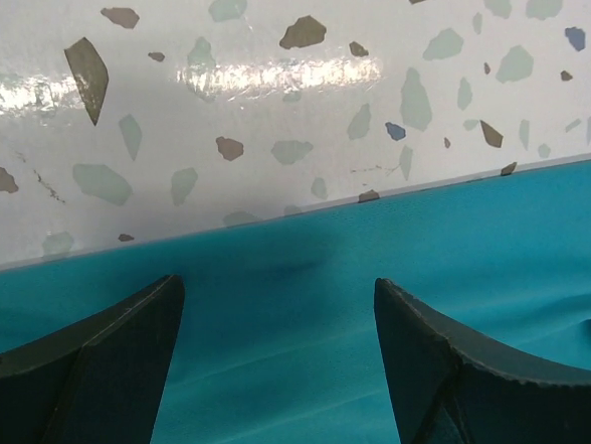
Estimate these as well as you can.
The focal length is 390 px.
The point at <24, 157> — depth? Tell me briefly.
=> Close to 131 mm.
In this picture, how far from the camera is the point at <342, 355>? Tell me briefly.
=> The camera is 185 mm from the point at <342, 355>.
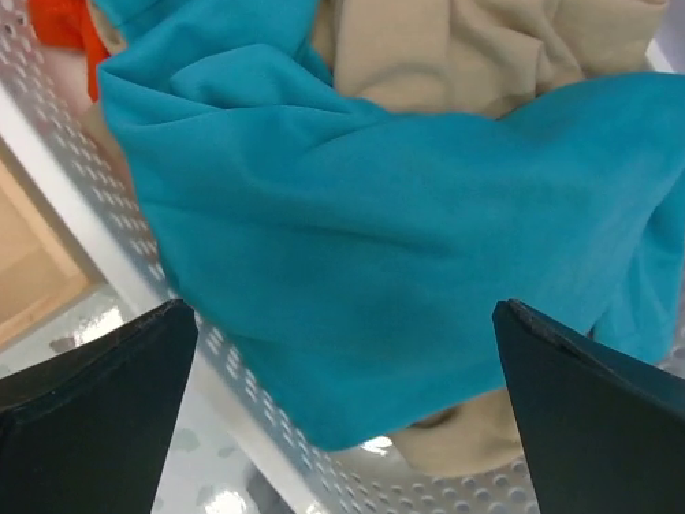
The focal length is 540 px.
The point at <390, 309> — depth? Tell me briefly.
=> Close to 189 mm.
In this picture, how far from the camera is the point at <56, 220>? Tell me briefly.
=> The camera is 209 mm from the point at <56, 220>.
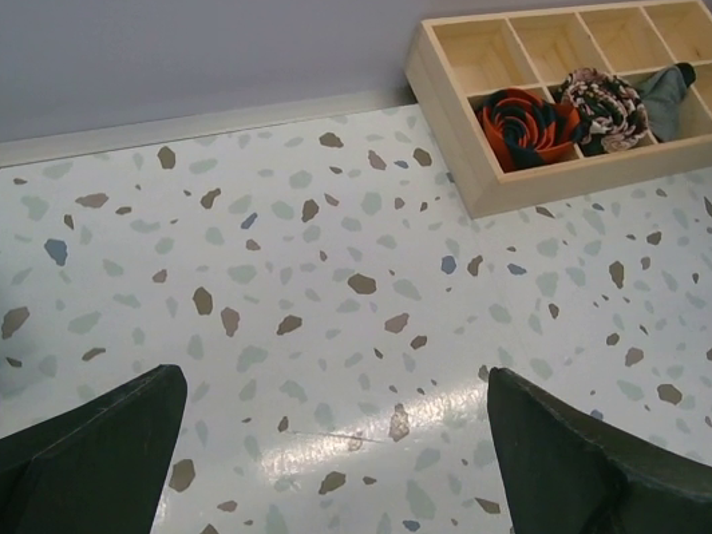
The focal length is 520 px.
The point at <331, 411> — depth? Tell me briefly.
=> Close to 340 mm.
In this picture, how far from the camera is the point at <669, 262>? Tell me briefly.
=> The camera is 443 mm from the point at <669, 262>.
